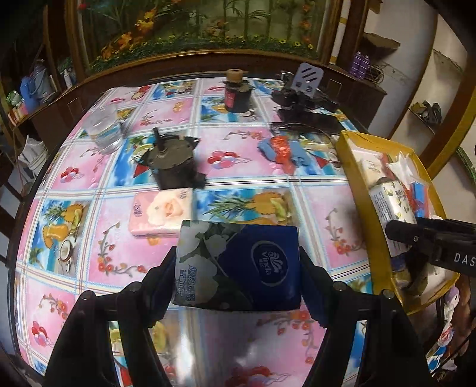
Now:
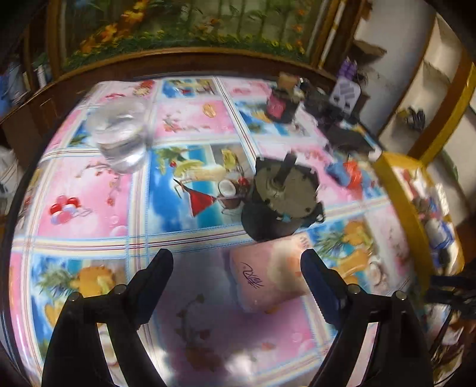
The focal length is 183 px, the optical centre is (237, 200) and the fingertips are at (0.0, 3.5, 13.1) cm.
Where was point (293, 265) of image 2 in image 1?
[167, 208]
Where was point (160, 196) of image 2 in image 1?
[120, 166]
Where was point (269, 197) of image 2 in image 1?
[153, 158]
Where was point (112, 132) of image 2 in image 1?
[96, 127]
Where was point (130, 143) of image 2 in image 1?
[108, 134]
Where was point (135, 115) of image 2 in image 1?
[111, 116]
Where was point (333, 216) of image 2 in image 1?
[246, 185]
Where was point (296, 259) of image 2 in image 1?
[170, 204]
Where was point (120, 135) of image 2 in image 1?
[101, 129]
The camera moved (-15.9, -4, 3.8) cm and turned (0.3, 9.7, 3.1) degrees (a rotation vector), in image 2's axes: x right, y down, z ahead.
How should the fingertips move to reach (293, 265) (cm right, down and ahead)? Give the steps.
Same point in image 1: (167, 208)
Lens distortion: small
Corrected for the turn = (167, 208) rotated by (-0.3, -9.7, -3.1) degrees = (129, 215)
Parallax in x = 129 - 293 = -164 px
Pixels from centre = 129 - 237 = -108 px
Depth = (focal length * move right - pixels from centre * move ahead) / parallax = (183 * (-15.9) - (-108) * 3.8) / (-164) = (-2909.7 - (-410.4)) / (-164) = -2499.3 / (-164) = 15.2 cm
Right of the camera ~ 5.1 cm
Down from the camera ~ 5.9 cm
From the fingertips = (right, down, depth) - fingertips = (5.1, 5.9, 15.2) - (0.0, 3.5, 13.1) = (5.1, 2.4, 2.1) cm
If I closed now, would that point be between the fingertips? no
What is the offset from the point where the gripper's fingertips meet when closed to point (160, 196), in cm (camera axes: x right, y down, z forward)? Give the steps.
Same point in image 1: (120, 166)
Lens distortion: too large to triangulate
Depth ~ 18.7 cm
Right of the camera ~ -8.4 cm
Down from the camera ~ -0.5 cm
From the fingertips = (right, down, depth) - fingertips = (-8.4, -0.5, 18.7) - (0.0, 3.5, 13.1) = (-8.4, -4.0, 5.6) cm
If I closed now, would that point be between the fingertips? no
